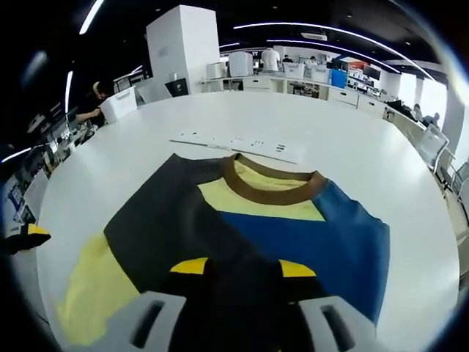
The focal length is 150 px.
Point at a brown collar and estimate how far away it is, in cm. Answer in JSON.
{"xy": [305, 192], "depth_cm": 17.4}
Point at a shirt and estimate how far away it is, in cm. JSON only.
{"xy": [271, 58], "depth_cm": 279.4}
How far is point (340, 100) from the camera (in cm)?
135.0
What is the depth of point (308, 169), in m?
0.213
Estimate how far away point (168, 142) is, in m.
0.325
